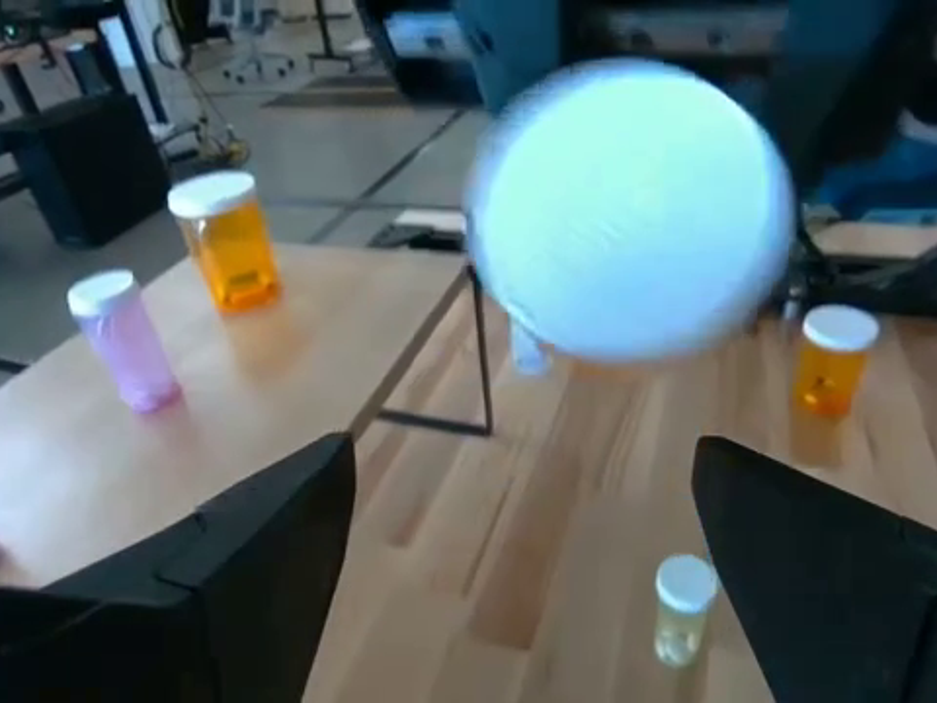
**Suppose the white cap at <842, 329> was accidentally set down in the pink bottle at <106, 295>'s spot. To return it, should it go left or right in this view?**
right

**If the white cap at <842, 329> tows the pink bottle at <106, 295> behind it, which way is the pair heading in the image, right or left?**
right

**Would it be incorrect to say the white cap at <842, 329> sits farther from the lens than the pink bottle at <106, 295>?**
no

